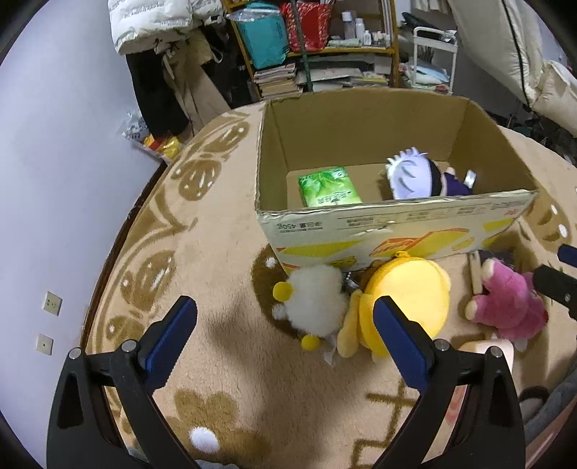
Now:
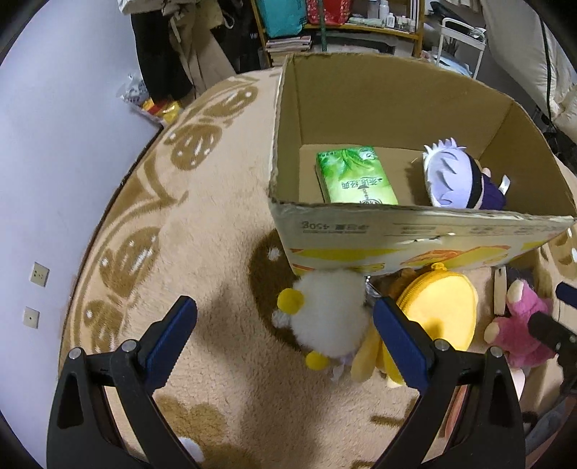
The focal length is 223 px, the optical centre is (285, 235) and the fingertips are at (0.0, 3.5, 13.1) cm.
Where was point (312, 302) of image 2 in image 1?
[299, 291]
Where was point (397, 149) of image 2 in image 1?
[366, 165]
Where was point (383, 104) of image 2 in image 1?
[349, 129]
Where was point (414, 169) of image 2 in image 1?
[384, 180]
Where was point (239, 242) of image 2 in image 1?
[243, 255]
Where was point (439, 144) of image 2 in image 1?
[401, 154]
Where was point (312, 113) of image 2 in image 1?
[292, 145]
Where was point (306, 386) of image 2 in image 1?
[305, 369]
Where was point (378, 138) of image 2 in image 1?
[351, 157]
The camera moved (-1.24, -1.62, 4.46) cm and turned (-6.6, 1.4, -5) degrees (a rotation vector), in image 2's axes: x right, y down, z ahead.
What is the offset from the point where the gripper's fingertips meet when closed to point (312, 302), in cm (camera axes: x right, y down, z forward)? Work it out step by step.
In image 1: (299, 291)
Lens distortion: small
Without the rotation = (299, 291) rotated by (6.6, -1.4, 5) degrees = (290, 265)
Disparity in y = 265 − 302 = -37 px
Pixels from centre = 265 − 235 = 30 px
Depth = (focal length × move down − pixels from centre × move ahead) / disparity = (223 × (-1.62) − 30 × 4.46) / (-37) = (-361.26 − 133.8) / (-37) = -495.06 / (-37) = 13.4 cm
Right of the camera ≈ 1.7 cm
Down from the camera ≈ 4.2 cm
Offset = (right, down, depth) − fingertips = (1.7, 4.2, 13.4) − (0.0, 3.5, 13.1) = (1.7, 0.7, 0.3) cm
Is that point where the fingertips would close? yes
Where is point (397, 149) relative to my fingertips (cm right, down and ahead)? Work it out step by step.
In image 1: (366, 165)
Lens distortion: too large to triangulate
Depth ≈ 21.1 cm
Right of the camera ≈ 12.4 cm
Down from the camera ≈ -9.6 cm
Offset = (right, down, depth) − fingertips = (12.4, -9.6, 21.1) − (0.0, 3.5, 13.1) = (12.4, -13.1, 8.0) cm
Is that point where the fingertips would close? no
